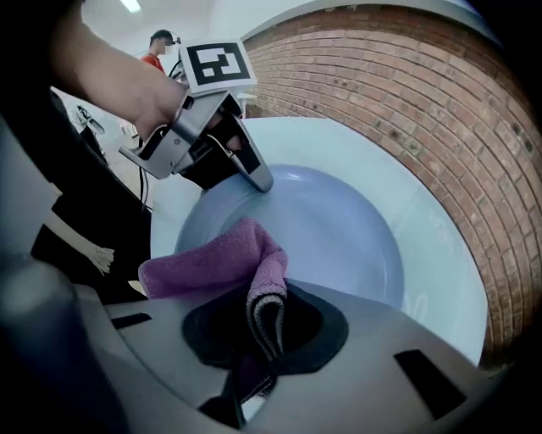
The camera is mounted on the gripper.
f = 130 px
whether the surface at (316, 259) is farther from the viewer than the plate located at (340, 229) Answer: No
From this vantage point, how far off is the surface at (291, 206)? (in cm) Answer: 17.9 cm
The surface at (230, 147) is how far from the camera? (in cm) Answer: 11.9 cm
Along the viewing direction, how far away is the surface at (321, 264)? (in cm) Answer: 13.8 cm
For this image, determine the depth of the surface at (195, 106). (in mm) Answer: 70 mm
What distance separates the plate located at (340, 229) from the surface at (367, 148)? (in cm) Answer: 43.8 cm
